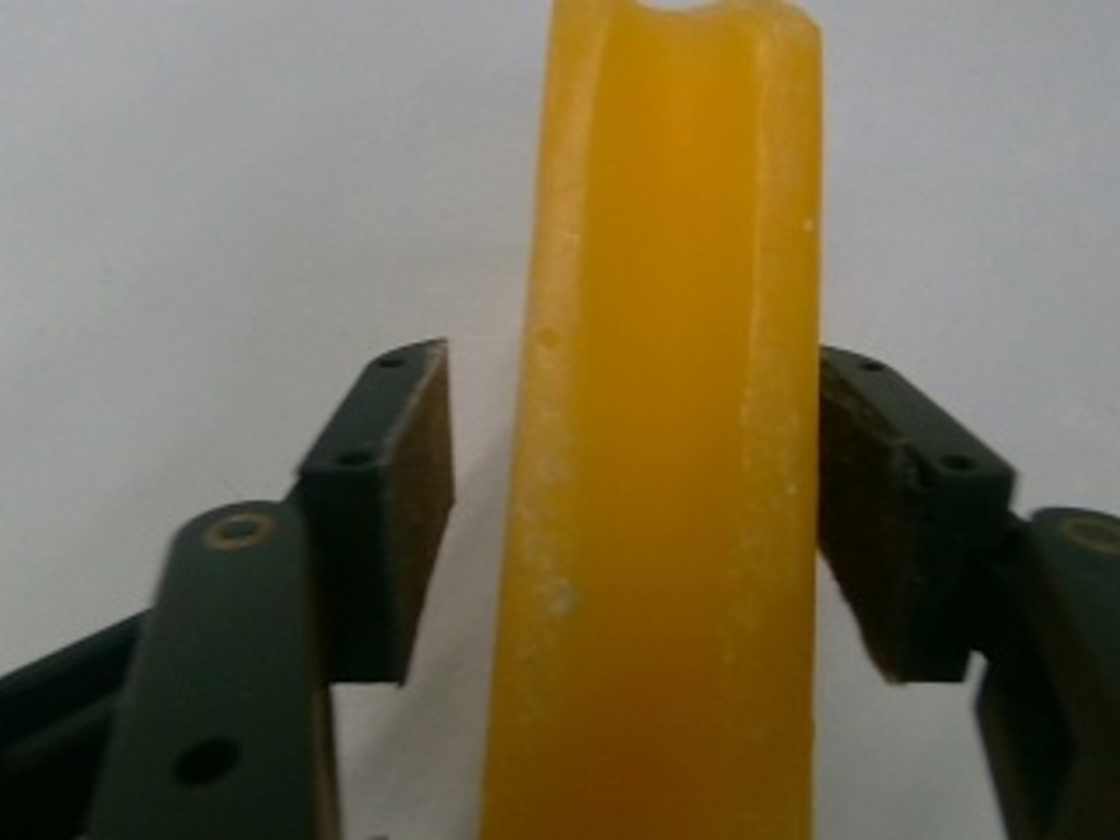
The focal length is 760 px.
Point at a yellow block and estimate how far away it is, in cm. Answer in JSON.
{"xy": [649, 743], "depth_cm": 7.3}
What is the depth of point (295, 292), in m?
0.143
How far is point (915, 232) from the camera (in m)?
0.151
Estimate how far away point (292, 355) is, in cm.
14.1
